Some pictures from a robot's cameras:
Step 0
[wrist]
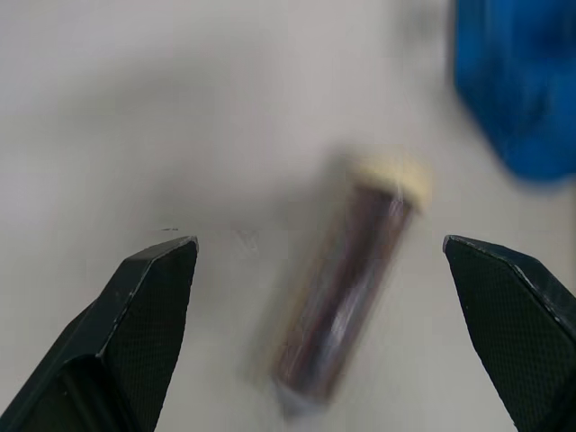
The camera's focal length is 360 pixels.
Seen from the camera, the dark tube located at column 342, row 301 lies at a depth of 0.143 m.
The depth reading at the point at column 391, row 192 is 0.142 m.
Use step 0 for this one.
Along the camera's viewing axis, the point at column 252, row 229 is 0.172 m out.
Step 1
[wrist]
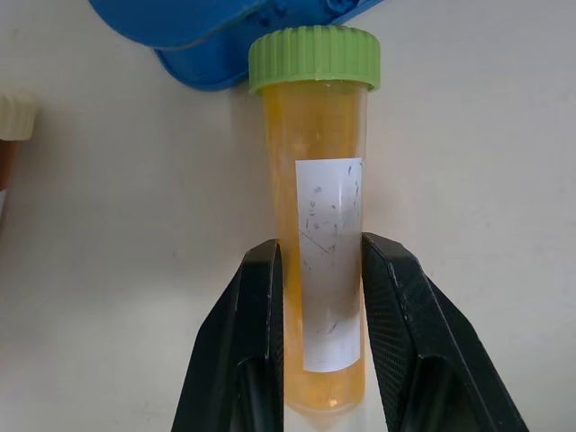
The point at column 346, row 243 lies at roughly 0.089 m from the camera.
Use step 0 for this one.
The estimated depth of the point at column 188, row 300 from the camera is 0.093 m.
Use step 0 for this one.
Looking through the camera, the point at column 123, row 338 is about 0.061 m away.
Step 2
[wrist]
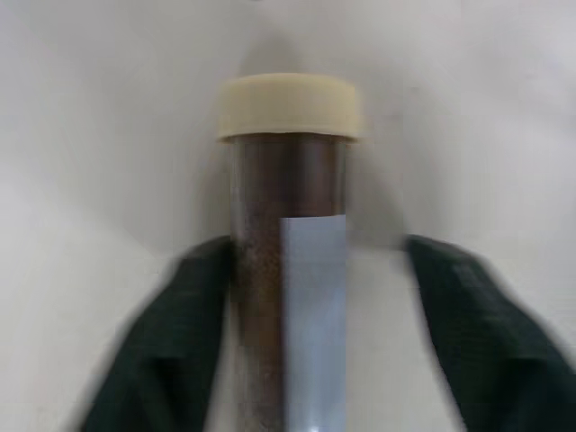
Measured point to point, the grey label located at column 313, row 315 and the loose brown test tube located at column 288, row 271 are 0.013 m apart.
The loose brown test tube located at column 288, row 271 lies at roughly 0.083 m from the camera.
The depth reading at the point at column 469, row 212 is 0.103 m.
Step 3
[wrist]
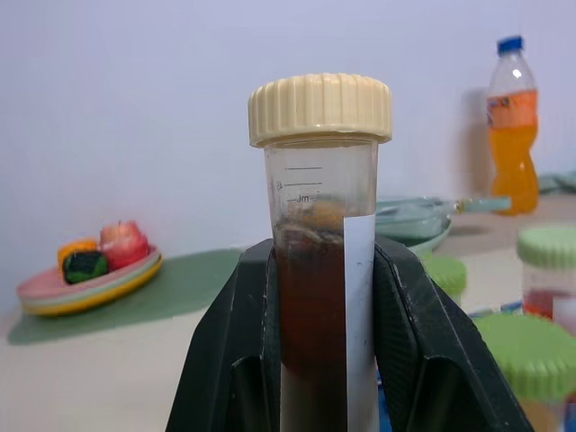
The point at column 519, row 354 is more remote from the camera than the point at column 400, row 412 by 0.048 m.
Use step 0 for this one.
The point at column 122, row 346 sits 0.060 m from the camera.
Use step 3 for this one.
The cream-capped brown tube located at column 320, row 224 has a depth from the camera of 0.075 m.
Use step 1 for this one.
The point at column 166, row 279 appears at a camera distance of 0.121 m.
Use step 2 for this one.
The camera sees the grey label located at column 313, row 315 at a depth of 0.085 m.
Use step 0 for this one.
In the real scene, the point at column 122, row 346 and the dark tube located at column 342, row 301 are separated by 0.097 m, point to point.
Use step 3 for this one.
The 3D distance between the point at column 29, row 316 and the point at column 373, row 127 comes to 0.606 m.
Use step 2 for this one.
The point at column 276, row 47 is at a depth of 0.096 m.
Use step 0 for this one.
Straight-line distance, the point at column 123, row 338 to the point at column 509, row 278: 0.075 m.
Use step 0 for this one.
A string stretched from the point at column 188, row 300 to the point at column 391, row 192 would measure 0.089 m.
